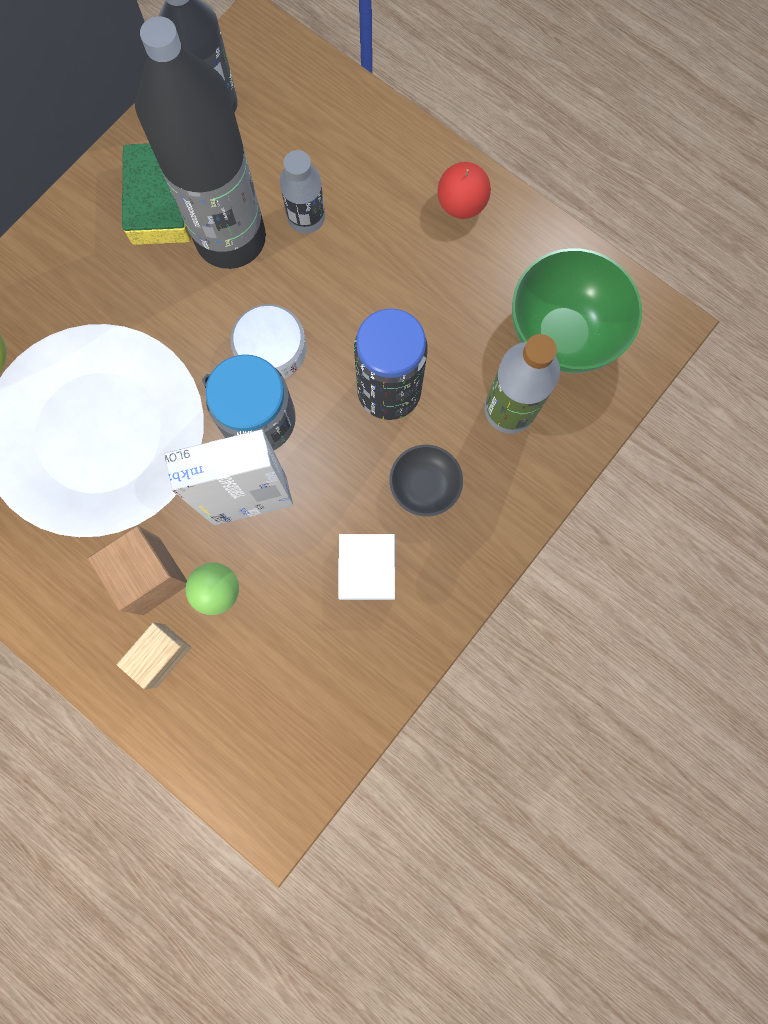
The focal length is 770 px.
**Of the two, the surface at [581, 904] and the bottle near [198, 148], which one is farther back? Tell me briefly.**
The surface at [581, 904], by depth.

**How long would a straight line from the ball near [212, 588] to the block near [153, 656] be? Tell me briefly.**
Around 9.3 centimetres, point to point.

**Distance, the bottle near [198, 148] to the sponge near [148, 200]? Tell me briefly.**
Close to 22.0 centimetres.

